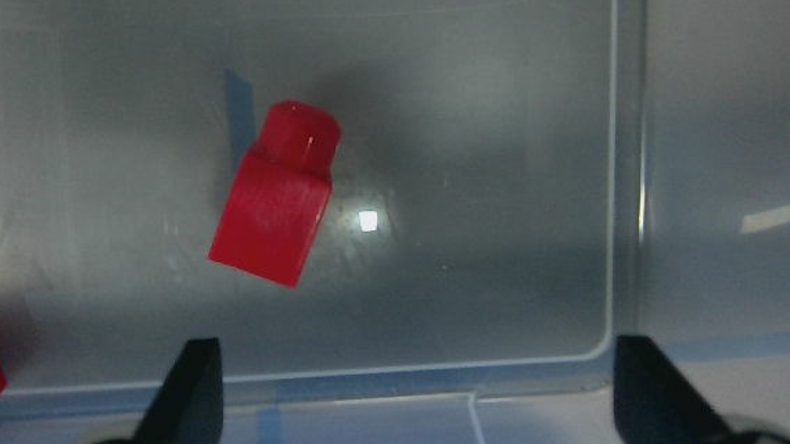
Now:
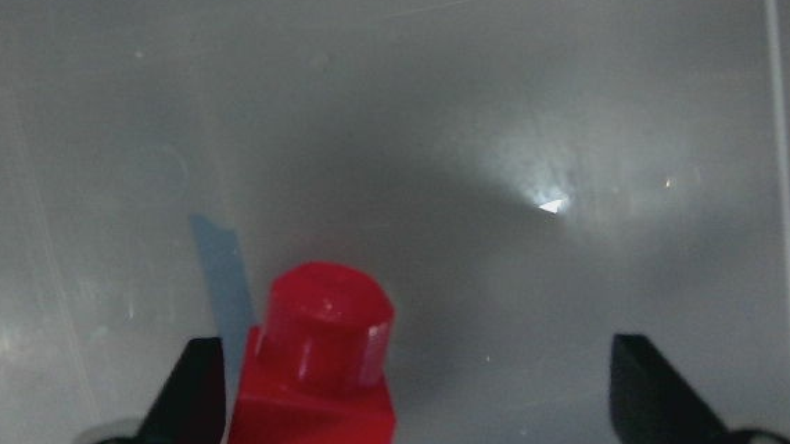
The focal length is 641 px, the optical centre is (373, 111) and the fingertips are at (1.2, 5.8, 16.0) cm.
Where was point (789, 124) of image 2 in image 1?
[622, 88]
